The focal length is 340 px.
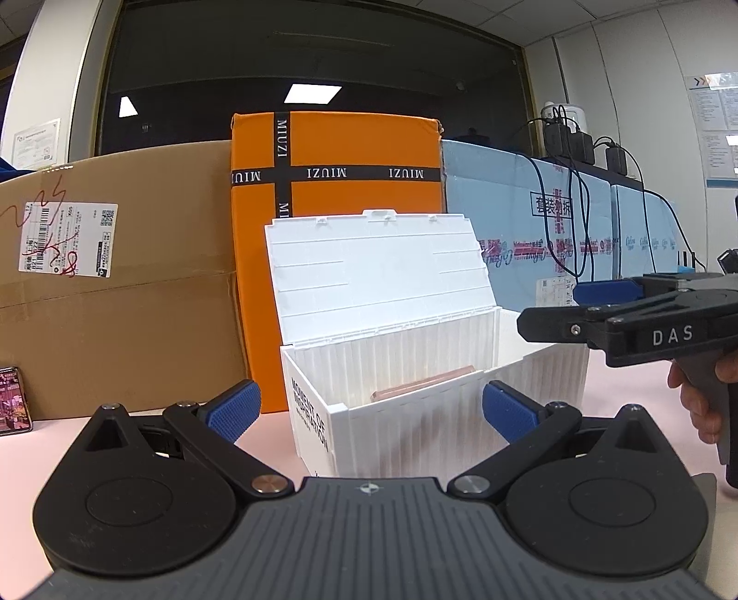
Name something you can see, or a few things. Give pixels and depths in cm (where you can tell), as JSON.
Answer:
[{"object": "pale pink tabletop", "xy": [57, 442]}, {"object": "orange carton", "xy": [336, 152], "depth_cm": 29.5}, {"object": "brown corrugated carton", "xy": [120, 295], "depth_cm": 28.7}, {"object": "phone", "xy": [14, 399]}]

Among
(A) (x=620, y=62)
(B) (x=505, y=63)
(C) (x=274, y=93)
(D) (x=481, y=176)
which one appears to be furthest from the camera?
(C) (x=274, y=93)

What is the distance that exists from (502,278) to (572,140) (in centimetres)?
37.7

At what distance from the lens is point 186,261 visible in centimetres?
31.2

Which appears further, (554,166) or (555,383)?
(554,166)

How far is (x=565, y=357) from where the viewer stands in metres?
0.220

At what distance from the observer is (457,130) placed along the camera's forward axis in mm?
3334

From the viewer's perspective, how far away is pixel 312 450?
0.683ft

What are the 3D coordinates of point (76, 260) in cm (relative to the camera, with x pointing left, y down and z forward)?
(30.3, -4.2, 25.8)

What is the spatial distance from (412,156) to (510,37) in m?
3.176

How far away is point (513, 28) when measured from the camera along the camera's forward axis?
6.805ft

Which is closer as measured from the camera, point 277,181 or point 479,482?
point 479,482

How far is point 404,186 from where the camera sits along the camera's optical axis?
32.1cm

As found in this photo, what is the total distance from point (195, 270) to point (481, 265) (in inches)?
11.40

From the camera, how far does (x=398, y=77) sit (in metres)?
3.108

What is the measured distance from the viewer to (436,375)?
30.3 centimetres

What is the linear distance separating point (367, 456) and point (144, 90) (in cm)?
354.3

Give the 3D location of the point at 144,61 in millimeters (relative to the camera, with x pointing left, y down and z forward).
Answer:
(1832, -1944, 1825)
